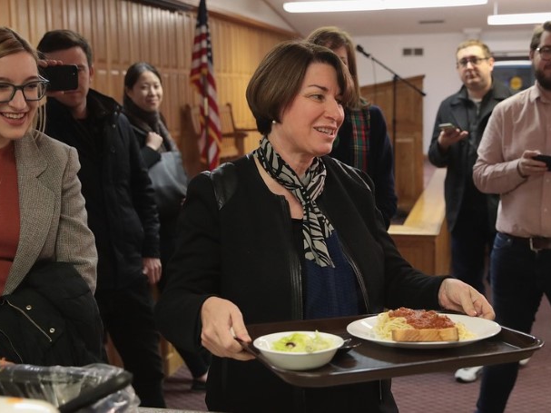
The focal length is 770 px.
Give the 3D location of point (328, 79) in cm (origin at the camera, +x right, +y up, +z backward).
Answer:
(12, 29, -177)

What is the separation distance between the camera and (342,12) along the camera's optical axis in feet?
46.0

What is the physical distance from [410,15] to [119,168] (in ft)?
40.3

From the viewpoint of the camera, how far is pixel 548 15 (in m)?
11.8

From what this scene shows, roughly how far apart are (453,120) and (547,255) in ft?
4.97

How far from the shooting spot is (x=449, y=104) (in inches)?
171

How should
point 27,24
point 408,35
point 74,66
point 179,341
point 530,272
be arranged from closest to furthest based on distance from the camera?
point 179,341 → point 74,66 → point 530,272 → point 27,24 → point 408,35

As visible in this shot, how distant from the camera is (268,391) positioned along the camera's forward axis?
1705mm

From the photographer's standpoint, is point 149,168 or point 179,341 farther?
point 149,168

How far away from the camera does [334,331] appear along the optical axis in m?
1.55

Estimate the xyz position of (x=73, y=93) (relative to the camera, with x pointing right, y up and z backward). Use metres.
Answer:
(-0.75, 0.42, -2.87)

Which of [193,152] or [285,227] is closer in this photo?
[285,227]

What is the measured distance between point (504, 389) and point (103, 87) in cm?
415

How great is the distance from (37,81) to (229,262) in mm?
663

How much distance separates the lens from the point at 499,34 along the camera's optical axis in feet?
52.3

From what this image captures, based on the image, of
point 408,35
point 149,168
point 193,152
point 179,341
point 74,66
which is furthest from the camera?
point 408,35

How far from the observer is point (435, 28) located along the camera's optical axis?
51.6 feet

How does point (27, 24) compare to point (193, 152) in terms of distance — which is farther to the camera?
point (193, 152)

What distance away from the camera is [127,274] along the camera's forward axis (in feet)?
9.82

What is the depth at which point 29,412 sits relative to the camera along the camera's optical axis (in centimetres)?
80

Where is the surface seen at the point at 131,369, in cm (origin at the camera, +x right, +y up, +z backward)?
(-58, -66, -312)

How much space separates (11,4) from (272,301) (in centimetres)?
371

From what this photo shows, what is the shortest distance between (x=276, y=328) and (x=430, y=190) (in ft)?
21.4
